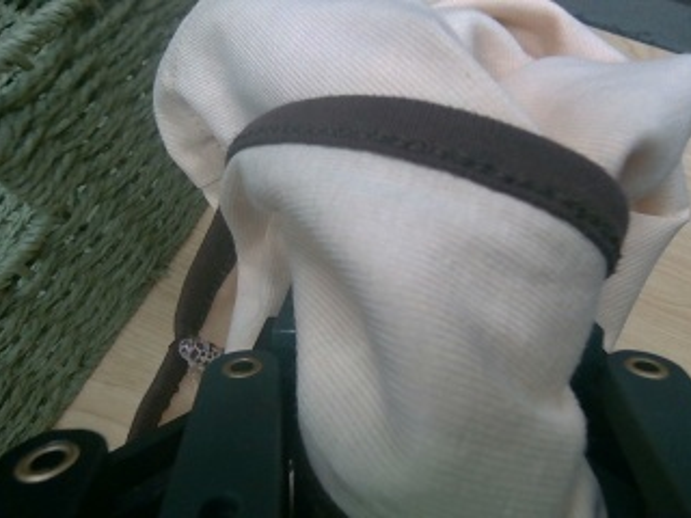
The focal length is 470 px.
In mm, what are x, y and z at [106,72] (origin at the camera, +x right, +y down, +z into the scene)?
(-79, -62, 160)

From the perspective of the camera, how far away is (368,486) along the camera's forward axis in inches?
2.45

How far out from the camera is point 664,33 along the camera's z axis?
1192 mm

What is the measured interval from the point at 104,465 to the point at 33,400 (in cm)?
15.2

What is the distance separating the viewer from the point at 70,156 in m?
0.159

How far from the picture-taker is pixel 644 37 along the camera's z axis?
118.4 centimetres

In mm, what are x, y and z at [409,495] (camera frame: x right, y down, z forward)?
(8, 31, 60)

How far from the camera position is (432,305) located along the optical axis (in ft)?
0.182

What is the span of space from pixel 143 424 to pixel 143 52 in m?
0.145

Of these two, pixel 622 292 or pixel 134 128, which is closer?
pixel 622 292

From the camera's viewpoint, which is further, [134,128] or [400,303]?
[134,128]

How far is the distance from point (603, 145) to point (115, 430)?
0.209m

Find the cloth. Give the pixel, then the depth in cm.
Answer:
(426,268), 5.6 cm

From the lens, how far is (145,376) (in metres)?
0.211

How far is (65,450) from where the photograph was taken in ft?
0.211

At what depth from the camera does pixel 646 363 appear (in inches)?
2.88

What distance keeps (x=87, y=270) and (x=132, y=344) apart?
4.6cm

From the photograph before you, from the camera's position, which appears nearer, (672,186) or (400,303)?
(400,303)
